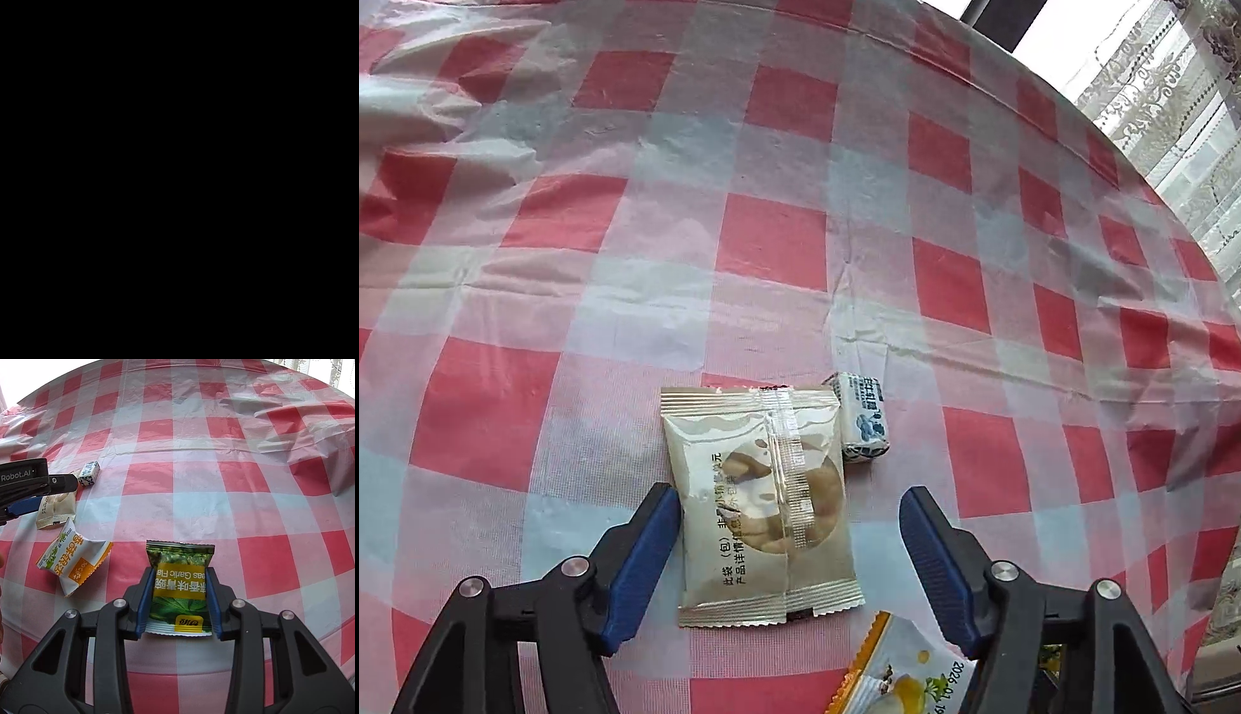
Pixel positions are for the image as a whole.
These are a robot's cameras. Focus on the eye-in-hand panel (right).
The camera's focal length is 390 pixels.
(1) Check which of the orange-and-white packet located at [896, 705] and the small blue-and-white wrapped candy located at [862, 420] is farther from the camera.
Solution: the small blue-and-white wrapped candy
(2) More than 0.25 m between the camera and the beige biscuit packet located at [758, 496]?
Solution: no
